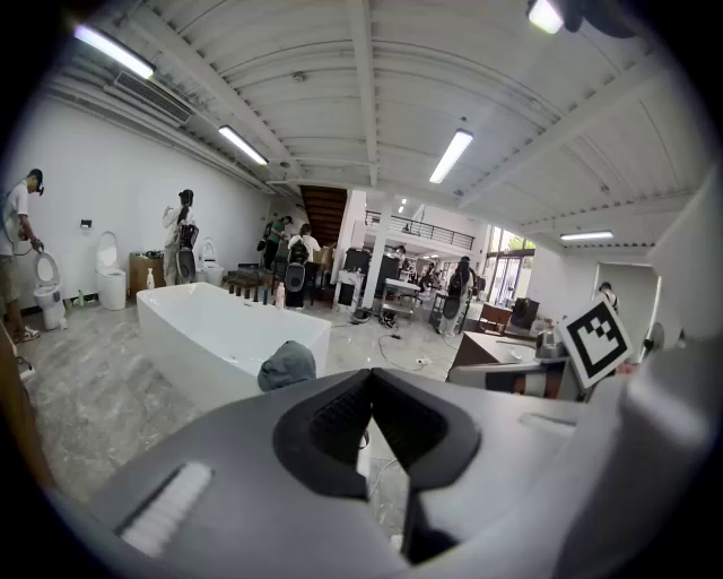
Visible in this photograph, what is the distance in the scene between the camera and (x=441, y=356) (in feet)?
6.925

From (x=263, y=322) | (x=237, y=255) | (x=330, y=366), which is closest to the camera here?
(x=263, y=322)

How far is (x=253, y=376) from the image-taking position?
1.748 feet

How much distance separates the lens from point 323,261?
340.3cm

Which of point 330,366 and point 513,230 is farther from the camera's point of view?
point 513,230

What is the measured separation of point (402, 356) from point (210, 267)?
3746 millimetres

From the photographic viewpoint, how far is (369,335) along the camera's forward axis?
2.401 meters

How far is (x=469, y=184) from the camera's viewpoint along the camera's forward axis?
247.2 centimetres

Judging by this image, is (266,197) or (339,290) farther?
(266,197)

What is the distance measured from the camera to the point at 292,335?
116.1 centimetres

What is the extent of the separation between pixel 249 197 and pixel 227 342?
392.1 centimetres

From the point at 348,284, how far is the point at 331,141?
238.9cm

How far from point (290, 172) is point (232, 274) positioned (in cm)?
268.1

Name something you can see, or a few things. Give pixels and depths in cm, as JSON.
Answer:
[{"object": "cloth", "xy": [287, 365], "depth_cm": 55.4}]

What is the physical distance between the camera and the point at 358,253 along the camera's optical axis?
363.5 centimetres

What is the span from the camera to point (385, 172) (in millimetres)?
2823

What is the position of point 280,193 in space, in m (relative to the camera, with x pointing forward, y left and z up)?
(4.049, 2.319, 2.543)

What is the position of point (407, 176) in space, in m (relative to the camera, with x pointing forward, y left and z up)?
(2.798, -0.767, 2.037)
